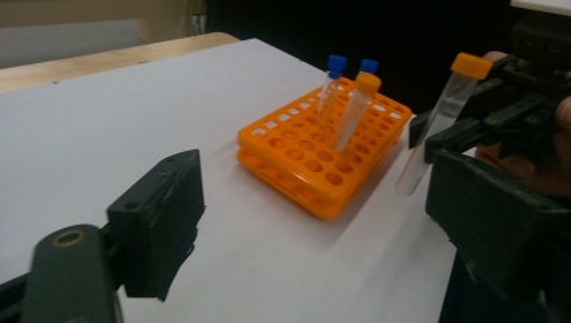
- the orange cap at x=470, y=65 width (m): 0.013
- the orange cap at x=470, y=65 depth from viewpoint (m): 0.183
